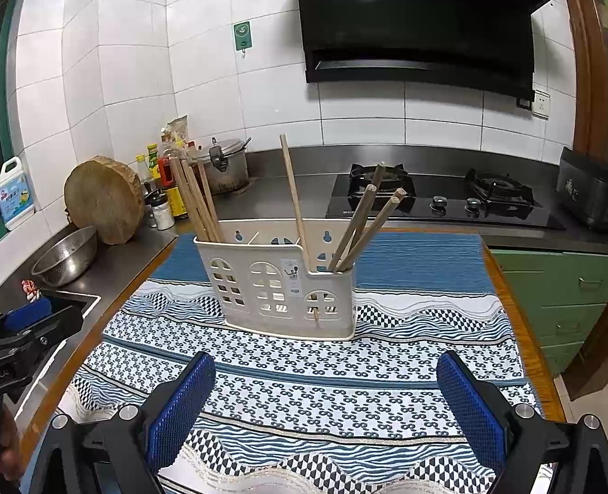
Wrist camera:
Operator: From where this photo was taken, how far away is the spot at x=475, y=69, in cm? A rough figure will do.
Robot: 73cm
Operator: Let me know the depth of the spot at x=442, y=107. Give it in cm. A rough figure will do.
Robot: 89cm
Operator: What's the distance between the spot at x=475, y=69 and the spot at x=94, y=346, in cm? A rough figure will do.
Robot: 134cm
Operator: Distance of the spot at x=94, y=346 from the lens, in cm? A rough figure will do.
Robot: 38cm
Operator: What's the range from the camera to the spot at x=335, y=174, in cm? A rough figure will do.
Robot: 110cm
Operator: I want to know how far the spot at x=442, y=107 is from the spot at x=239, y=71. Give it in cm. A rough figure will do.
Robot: 81cm
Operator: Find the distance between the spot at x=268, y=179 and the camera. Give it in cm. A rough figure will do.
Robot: 113cm
